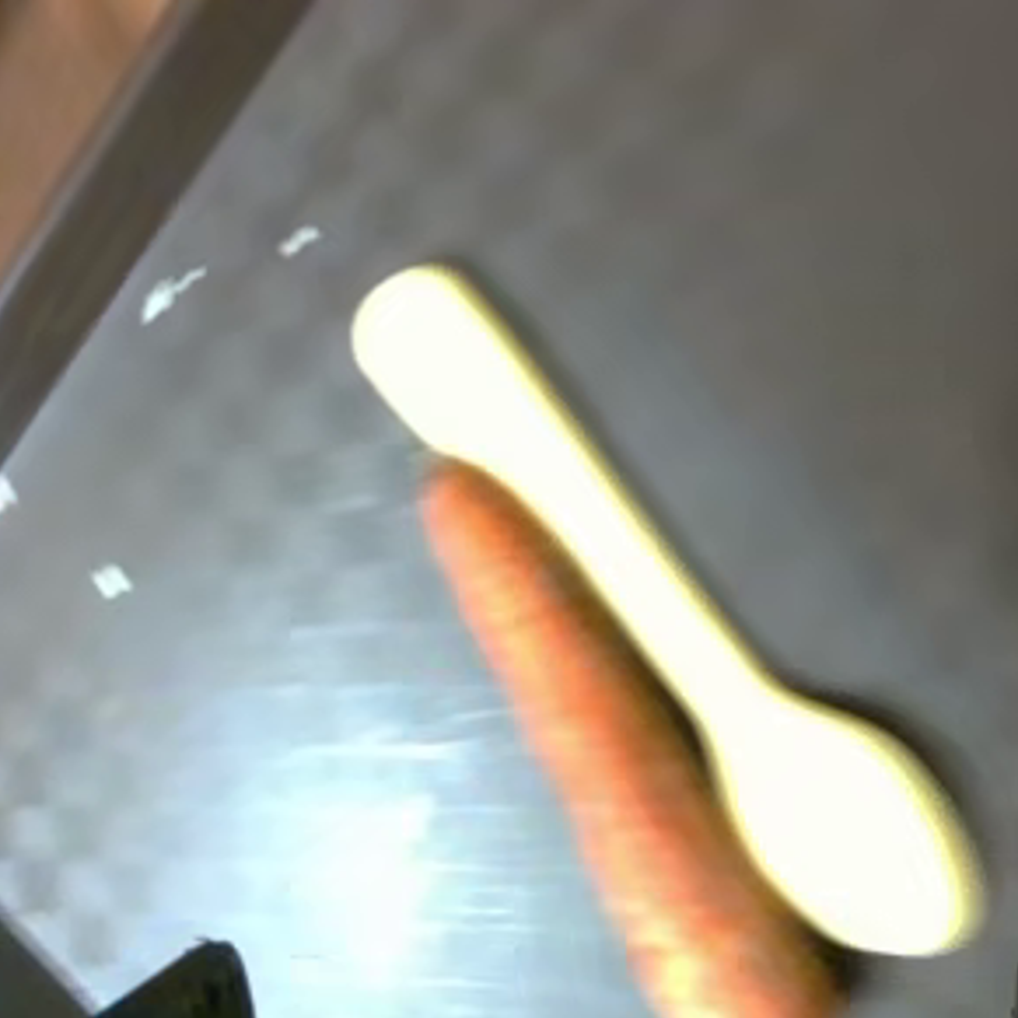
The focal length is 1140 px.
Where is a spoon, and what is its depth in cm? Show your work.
Pixel: (841, 806)
Edges: (361, 307), (960, 944)
Size in the image = sqrt((960 - 361)^2 + (944 - 307)^2) = 874 px
Actual size ≈ 16.7 cm
Depth = focal length * actual size / size in the image = 1140 * 16.7 / 874 = 21.8 cm
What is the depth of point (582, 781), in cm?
21.7
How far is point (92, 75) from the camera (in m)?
0.231
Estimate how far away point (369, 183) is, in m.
0.219
